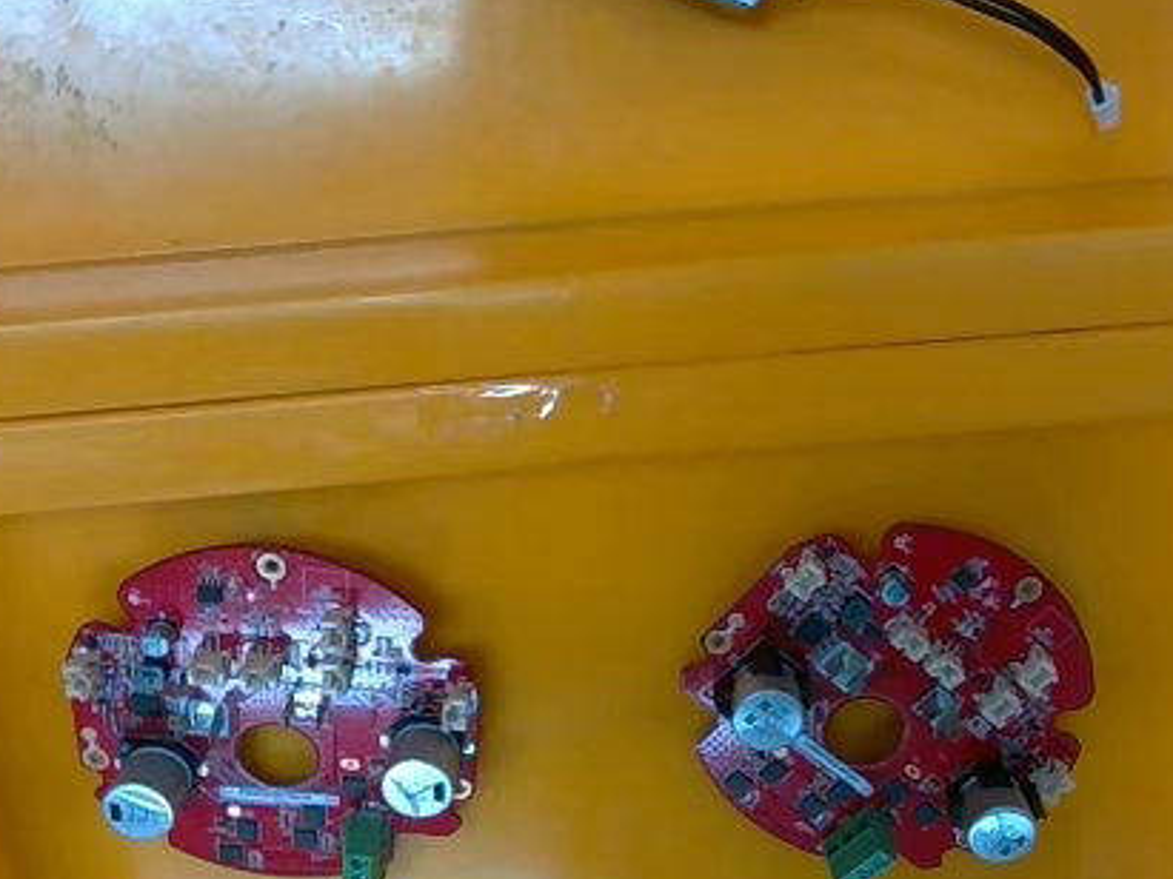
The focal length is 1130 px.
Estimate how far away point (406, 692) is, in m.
0.252
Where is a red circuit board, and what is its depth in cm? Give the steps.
Position in the image: (968, 654)
Edge pixels: (693, 665), (1061, 714)
Span in the image = sqrt((1061 - 693)**2 + (714 - 665)**2) = 371 px
Actual span ~ 8.6 cm
Depth = focal length * actual span / span in the image = 1130 * 8.6 / 371 = 26.2 cm
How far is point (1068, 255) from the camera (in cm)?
17.4
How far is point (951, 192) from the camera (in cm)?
23.1
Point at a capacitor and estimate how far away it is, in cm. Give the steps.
Position in the image: (149, 791)
Edge pixels: (126, 834), (171, 744)
Span in the image = sqrt((171 - 126)**2 + (834 - 744)**2) = 101 px
Actual span ~ 2.1 cm
Depth = focal length * actual span / span in the image = 1130 * 2.1 / 101 = 23.5 cm
